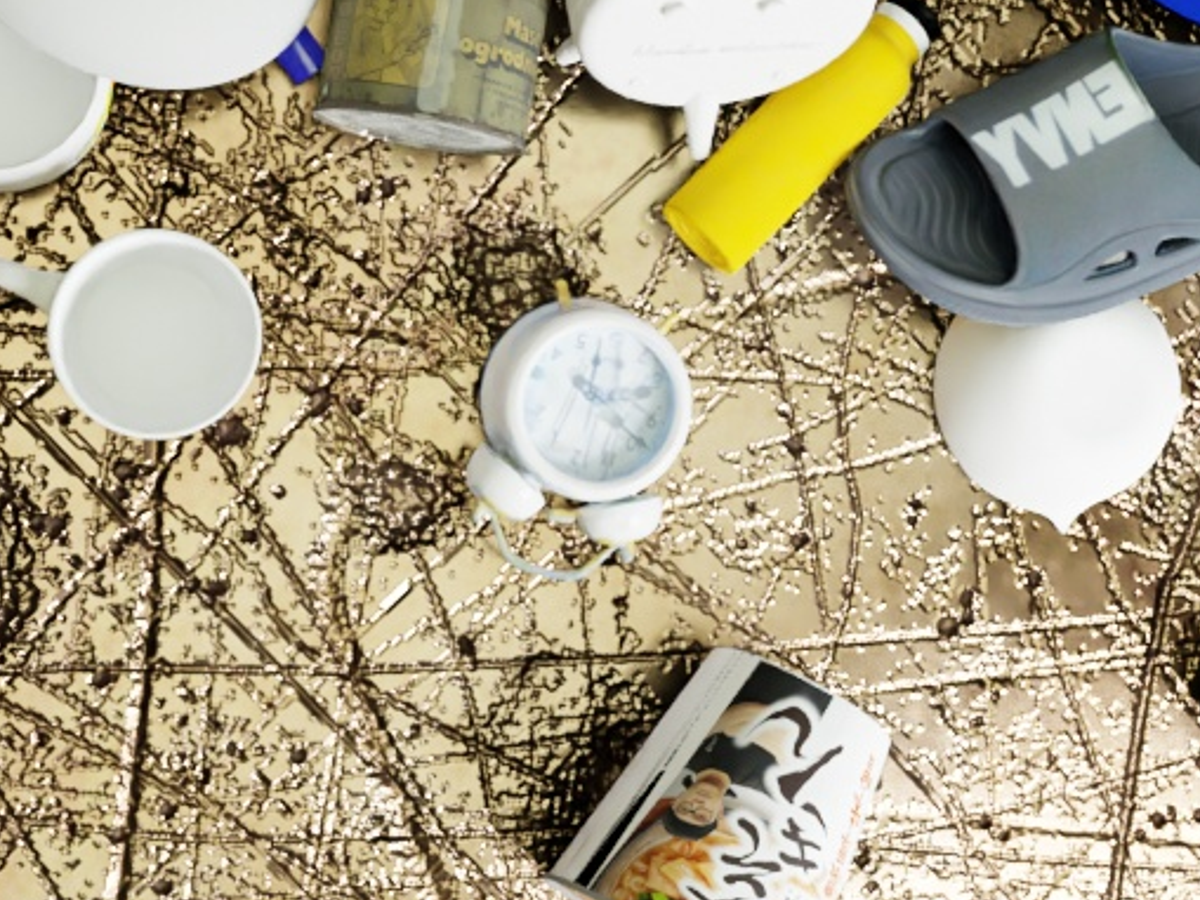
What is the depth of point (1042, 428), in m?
0.950
